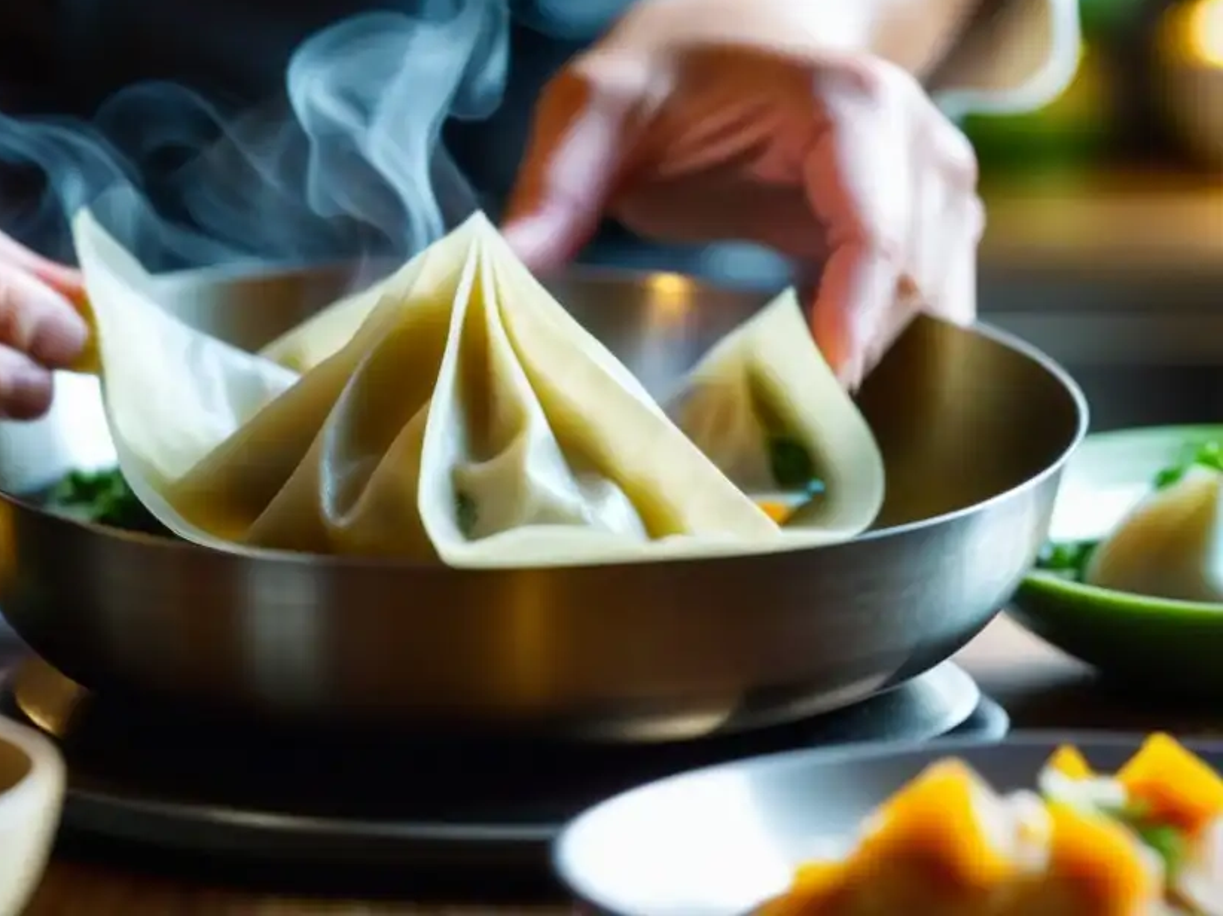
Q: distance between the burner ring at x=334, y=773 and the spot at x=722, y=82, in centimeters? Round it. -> 34 centimeters
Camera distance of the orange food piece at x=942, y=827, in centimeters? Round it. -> 58 centimeters
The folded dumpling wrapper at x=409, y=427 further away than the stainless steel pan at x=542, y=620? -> yes
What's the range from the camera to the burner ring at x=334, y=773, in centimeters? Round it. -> 72 centimeters
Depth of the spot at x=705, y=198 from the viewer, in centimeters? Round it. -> 103 centimeters
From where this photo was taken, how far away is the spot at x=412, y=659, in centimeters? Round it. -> 67 centimeters
